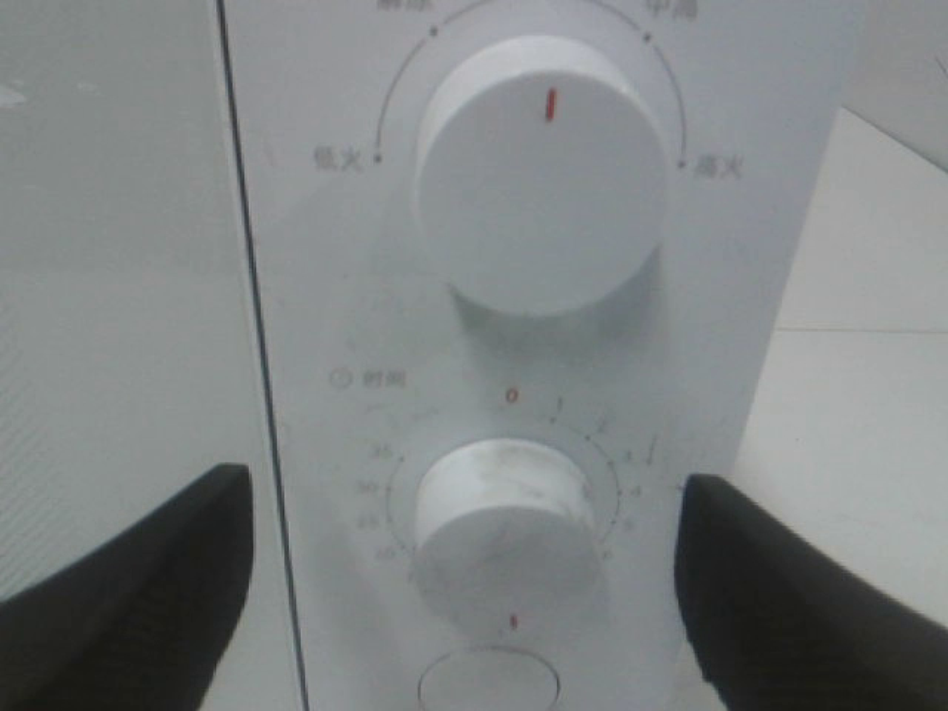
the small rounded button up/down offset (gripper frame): 3.0 inches down.
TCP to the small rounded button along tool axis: 1.5 inches.
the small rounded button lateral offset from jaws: 0.2 inches to the right.
